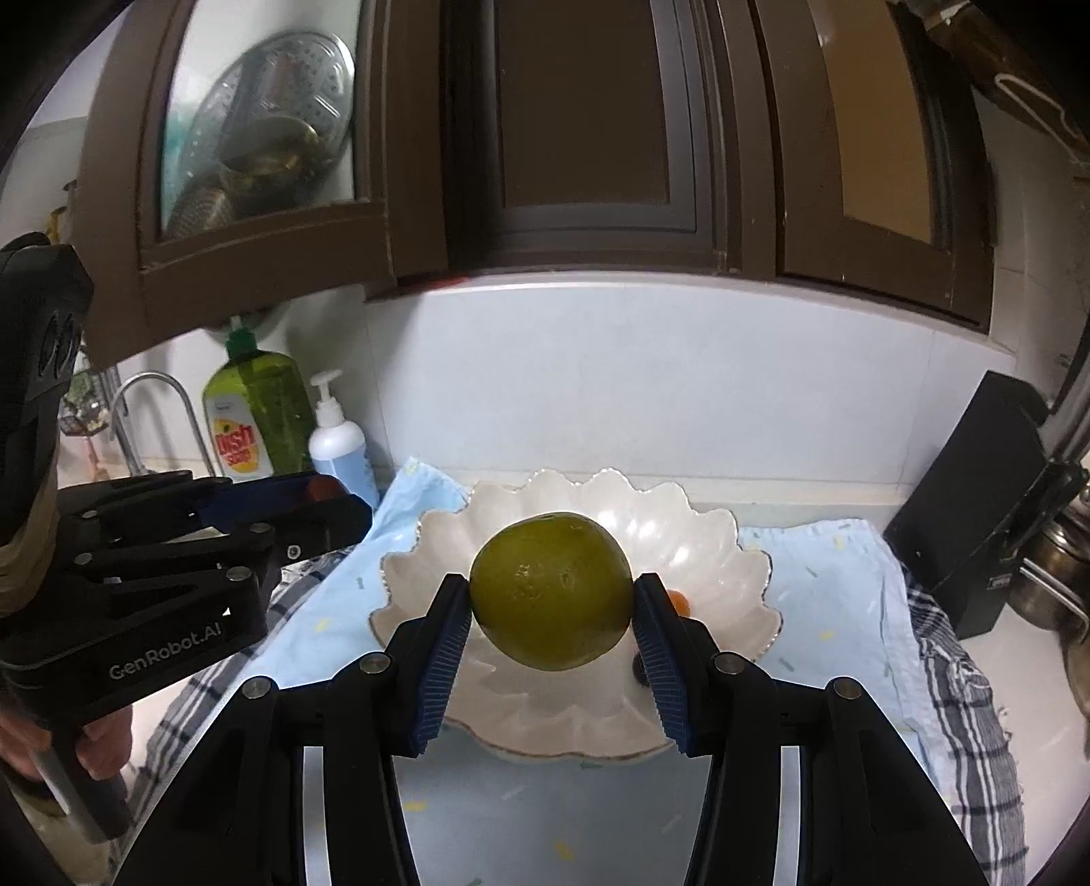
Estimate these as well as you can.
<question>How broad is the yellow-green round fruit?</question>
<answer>4.5cm</answer>
